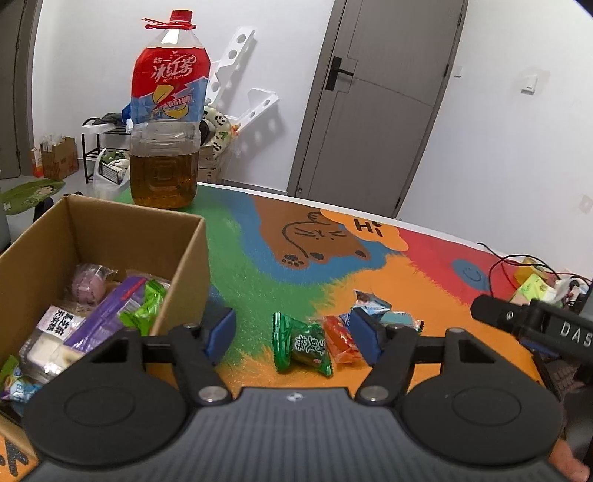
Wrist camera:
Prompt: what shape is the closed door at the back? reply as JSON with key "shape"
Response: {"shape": "rectangular"}

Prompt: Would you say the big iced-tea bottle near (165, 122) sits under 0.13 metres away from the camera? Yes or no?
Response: no

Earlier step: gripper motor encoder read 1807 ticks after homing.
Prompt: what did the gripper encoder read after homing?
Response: It read 1807 ticks after homing.

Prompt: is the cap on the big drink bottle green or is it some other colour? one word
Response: Red

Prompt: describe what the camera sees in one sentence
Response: A dark gripper faces a brightly painted tabletop with a few wrapped snacks, an open cardboard box of packets and a large drink bottle, with a door and white walls behind.

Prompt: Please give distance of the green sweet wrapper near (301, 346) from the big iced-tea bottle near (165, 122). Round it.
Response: Around 0.31 metres.

